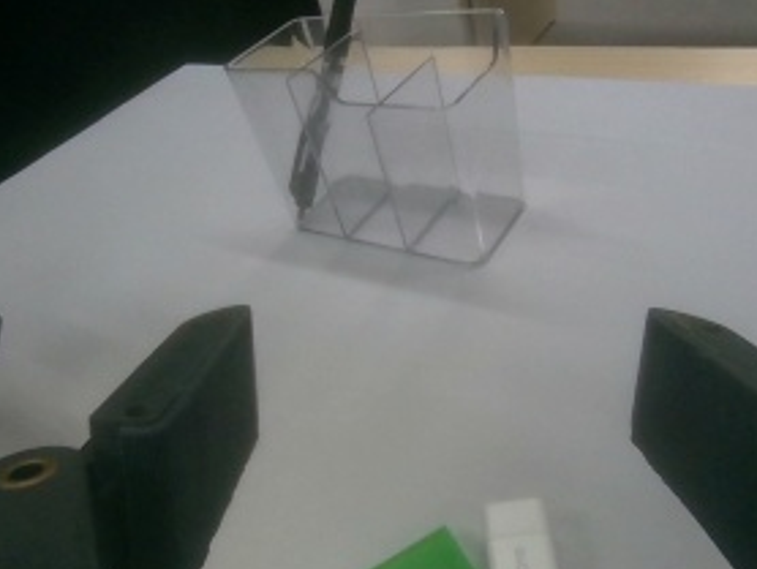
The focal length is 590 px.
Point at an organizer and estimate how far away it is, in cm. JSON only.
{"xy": [401, 140], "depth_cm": 25.9}
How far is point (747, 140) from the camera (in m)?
0.317
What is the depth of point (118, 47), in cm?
125.7
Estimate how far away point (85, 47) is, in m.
1.205
